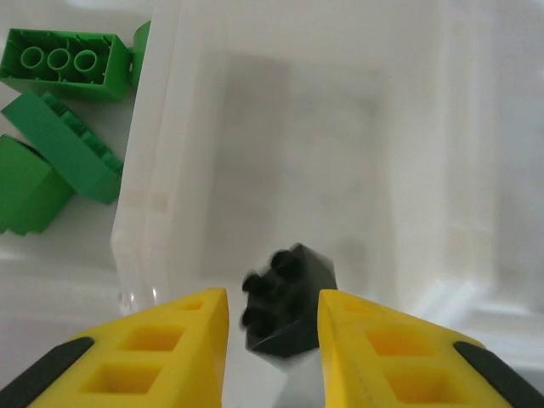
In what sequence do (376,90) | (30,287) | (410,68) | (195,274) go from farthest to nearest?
(376,90) > (195,274) > (410,68) > (30,287)

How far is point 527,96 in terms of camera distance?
0.225 meters

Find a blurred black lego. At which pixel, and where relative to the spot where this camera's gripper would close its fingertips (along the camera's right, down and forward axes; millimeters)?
(293, 297), offset (7, 2, 17)

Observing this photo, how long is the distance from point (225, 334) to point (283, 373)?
113mm

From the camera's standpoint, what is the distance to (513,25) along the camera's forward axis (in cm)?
23.4

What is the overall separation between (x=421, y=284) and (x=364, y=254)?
6.0 cm

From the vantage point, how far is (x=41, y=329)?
0.187 metres

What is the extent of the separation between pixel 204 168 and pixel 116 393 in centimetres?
14.6

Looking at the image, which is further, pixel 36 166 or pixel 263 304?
pixel 36 166

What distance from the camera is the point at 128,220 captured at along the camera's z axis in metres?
0.122

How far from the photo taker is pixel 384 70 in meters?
0.207

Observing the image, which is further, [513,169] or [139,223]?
[513,169]

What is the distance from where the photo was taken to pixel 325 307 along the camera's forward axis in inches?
3.32

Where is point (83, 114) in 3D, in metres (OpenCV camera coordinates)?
(-0.115, -0.054, 0.203)

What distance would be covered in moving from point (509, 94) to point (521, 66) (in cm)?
2.4

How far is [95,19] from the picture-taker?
0.190 metres

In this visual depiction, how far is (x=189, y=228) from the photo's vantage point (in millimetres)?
150

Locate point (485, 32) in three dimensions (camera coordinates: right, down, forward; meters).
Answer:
(0.092, -0.072, 0.140)
